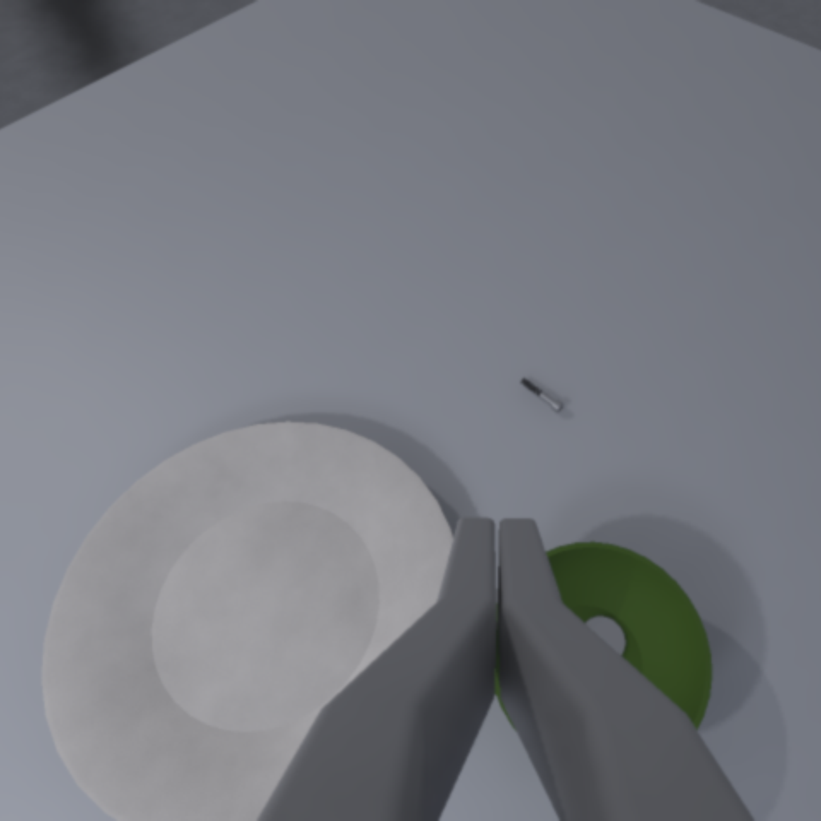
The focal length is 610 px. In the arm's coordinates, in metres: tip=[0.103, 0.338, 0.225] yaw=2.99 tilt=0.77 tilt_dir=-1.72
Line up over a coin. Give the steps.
Coin: at (608, 631)
Where the gripper would land, going straight down: (487, 684)
Error right in the image ≈ 0.065 m
Error up in the image ≈ 0.026 m
Image right, in the arm's axes = (cos(yaw), sin(yaw)) = (cos(2.99), sin(2.99)) = (-0.989, 0.151)
Image up, in the arm's axes = (-sin(yaw), cos(yaw)) = (-0.151, -0.989)
Move = error right · image right + error up · image up = 0.065 · (-0.989, 0.151) + 0.026 · (-0.151, -0.989) = (-0.068, -0.016) m
New position = tip + move = (0.103, 0.338) + (-0.068, -0.016) = (0.035, 0.322) m
Distance to move = √((-0.068)² + (-0.016)²) = 0.070 m
Lined up already (within 0.02 m)? 0.070 ≥ 0.02, so no
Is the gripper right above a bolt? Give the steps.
Bolt: at (543, 395)
Where the gripper would land, going straight down: (487, 684)
Error right in the image ≈ 0.035 m
Error up in the image ≈ 0.173 m
Image right, in the arm's axes = (cos(yaw), sin(yaw)) = (cos(2.99), sin(2.99)) = (-0.989, 0.151)
Image up, in the arm's axes = (-sin(yaw), cos(yaw)) = (-0.151, -0.989)
Move = error right · image right + error up · image up = 0.035 · (-0.989, 0.151) + 0.173 · (-0.151, -0.989) = (-0.061, -0.166) m
New position = tip + move = (0.103, 0.338) + (-0.061, -0.166) = (0.042, 0.172) m
Distance to move = √((-0.061)² + (-0.166)²) = 0.177 m
Lined up (within 0.02 m)? 0.177 ≥ 0.02, so no
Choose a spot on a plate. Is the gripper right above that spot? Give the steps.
Plate: at (231, 614)
Where the gripper would land, going straight down: (487, 684)
Error right in the image ≈ -0.138 m
Error up in the image ≈ 0.032 m
Image right, in the arm's axes = (cos(yaw), sin(yaw)) = (cos(2.99), sin(2.99)) = (-0.989, 0.151)
Image up, in the arm's axes = (-sin(yaw), cos(yaw)) = (-0.151, -0.989)
Move = error right · image right + error up · image up = -0.138 · (-0.989, 0.151) + 0.032 · (-0.151, -0.989) = (0.132, -0.052) m
New position = tip + move = (0.103, 0.338) + (0.132, -0.052) = (0.235, 0.286) m
Distance to move = √(0.132² + (-0.052)²) = 0.142 m
Lined up (within 0.02 m)? 0.142 ≥ 0.02, so no
